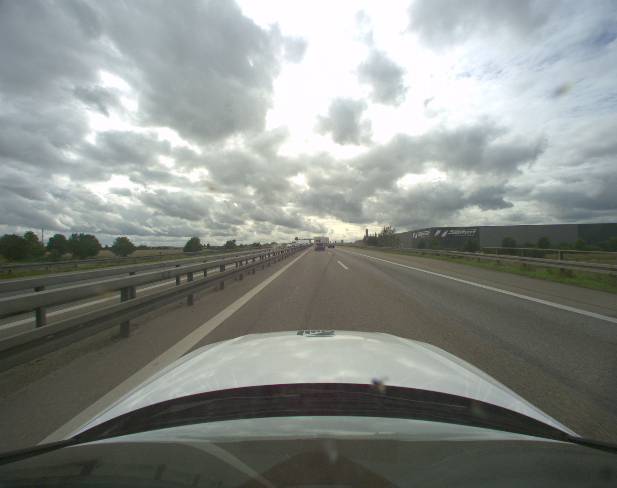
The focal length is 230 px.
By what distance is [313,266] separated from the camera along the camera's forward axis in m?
14.8

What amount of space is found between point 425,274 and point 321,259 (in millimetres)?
12261

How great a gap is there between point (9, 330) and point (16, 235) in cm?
11473

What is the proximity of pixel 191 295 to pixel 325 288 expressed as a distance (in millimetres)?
3902

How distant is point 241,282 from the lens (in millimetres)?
9221

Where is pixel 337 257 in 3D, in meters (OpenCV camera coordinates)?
(2.42, 1.50, 22.97)

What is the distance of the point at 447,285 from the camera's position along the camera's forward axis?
7.85 meters

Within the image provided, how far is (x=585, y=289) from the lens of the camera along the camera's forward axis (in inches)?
283

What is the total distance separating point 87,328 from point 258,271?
975cm

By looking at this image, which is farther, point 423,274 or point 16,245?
point 16,245

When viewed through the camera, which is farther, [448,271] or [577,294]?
[448,271]

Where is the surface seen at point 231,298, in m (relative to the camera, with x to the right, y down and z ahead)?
(-2.27, 1.54, 6.40)

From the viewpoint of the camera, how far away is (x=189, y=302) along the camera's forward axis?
607 cm

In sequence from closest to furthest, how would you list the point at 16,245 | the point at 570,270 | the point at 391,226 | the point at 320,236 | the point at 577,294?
the point at 577,294 → the point at 570,270 → the point at 320,236 → the point at 391,226 → the point at 16,245

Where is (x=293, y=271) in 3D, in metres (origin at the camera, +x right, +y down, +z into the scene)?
(-1.04, 1.53, 12.56)

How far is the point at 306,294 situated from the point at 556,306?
5.85 m

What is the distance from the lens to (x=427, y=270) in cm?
1220

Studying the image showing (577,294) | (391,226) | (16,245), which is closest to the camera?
(577,294)

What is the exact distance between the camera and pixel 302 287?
312 inches

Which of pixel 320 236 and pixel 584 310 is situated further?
pixel 320 236

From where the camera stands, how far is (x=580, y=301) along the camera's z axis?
574cm

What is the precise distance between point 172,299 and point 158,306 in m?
0.43

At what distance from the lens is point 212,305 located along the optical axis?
579 centimetres
